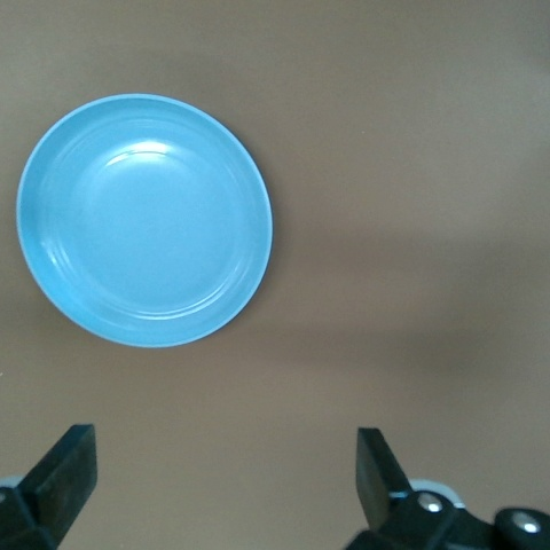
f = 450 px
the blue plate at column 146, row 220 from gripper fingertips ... 24.1 cm
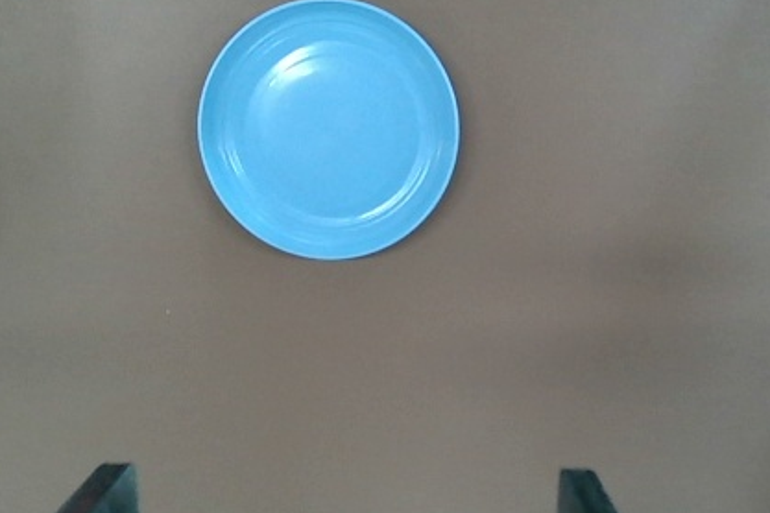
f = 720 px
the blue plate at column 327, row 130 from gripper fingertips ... 42.5 cm
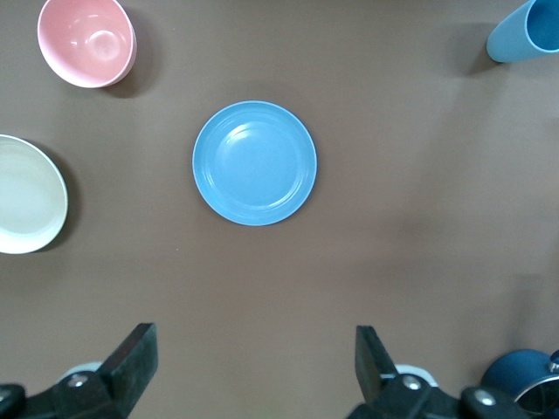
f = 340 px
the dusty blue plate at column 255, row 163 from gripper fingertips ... 42.1 cm
